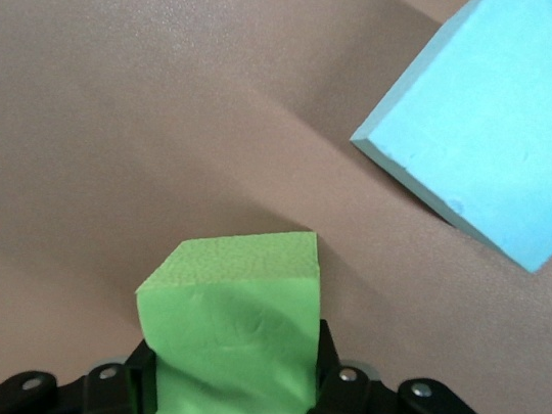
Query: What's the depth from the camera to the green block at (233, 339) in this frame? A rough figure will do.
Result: 0.12 m
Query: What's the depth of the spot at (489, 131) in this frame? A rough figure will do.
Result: 0.11 m
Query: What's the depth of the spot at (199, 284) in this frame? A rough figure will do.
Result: 0.12 m
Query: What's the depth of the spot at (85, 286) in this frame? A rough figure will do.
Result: 0.19 m
